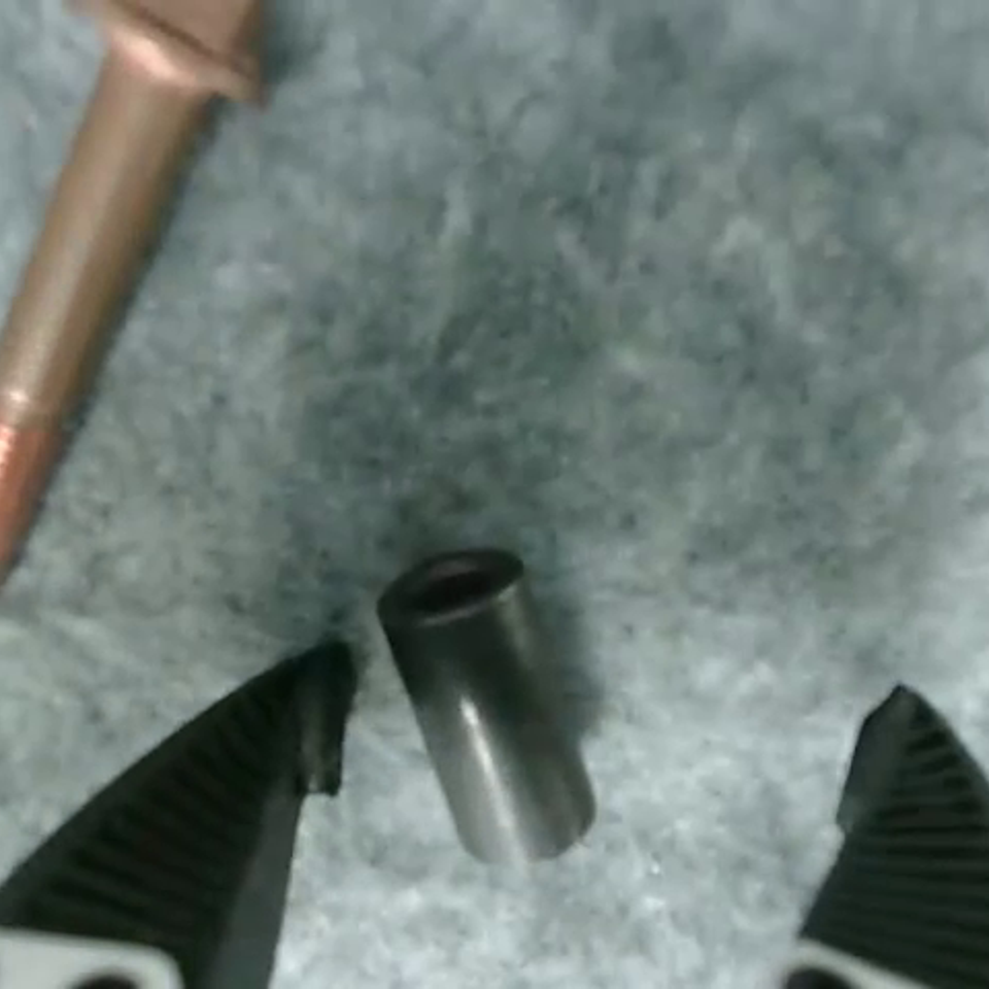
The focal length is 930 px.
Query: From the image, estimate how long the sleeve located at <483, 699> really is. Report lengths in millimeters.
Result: 36
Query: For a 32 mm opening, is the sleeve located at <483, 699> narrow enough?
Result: Yes
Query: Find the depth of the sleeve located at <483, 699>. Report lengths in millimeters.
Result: 98
